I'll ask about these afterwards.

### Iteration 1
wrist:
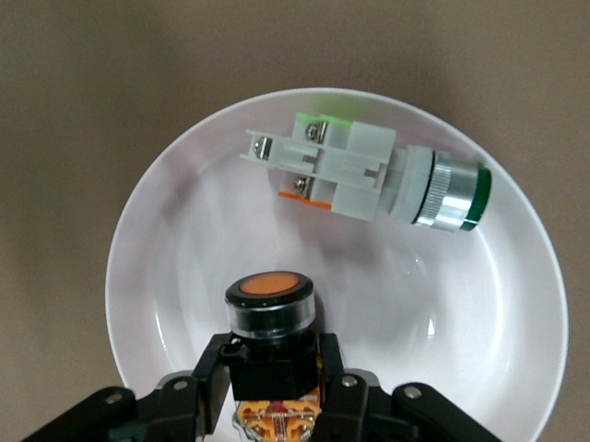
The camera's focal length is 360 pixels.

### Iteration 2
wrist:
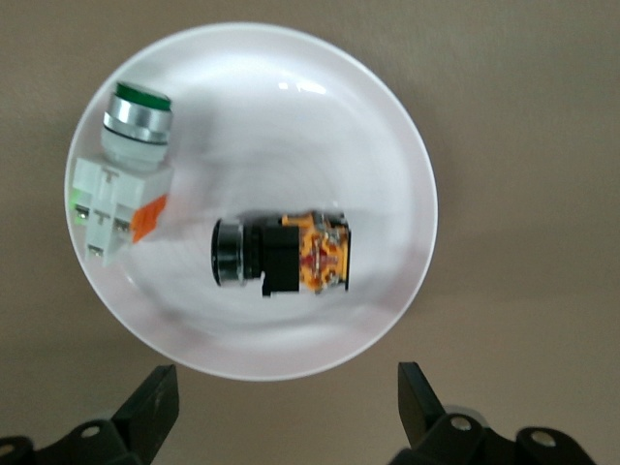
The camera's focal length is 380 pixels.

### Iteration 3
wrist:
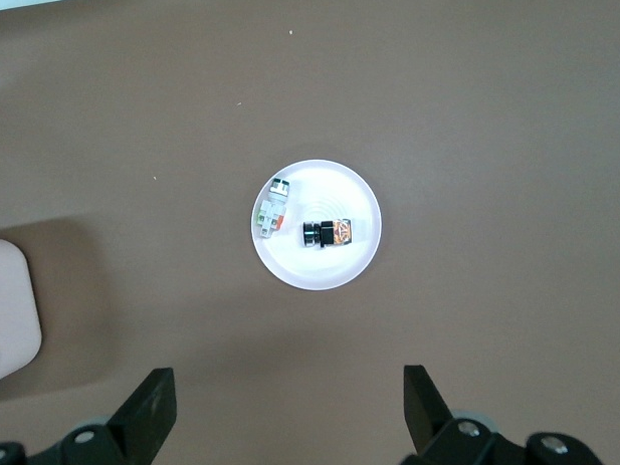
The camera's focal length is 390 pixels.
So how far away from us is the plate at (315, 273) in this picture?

The camera is 56.4 centimeters from the plate at (315, 273).

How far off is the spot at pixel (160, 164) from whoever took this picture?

The depth is 57.8 centimeters.

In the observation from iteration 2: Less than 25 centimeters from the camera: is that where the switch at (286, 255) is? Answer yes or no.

yes

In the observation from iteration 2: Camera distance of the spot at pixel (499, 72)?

The spot at pixel (499, 72) sits about 17.7 centimeters away.

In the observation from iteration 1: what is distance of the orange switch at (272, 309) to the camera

Looks like 12.7 centimeters.

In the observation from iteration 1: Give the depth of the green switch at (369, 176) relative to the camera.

Roughly 11.4 centimeters.

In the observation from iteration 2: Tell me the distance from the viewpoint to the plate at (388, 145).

It's roughly 18.3 centimeters from the lens.

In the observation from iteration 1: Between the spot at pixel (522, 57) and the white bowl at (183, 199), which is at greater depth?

The white bowl at (183, 199), by depth.

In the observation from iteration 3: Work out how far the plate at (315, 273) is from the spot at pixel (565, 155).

Roughly 39.3 centimeters.

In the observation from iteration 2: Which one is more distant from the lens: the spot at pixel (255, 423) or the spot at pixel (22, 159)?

The more distant is the spot at pixel (255, 423).

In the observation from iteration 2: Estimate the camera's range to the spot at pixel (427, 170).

Roughly 18.0 centimeters.

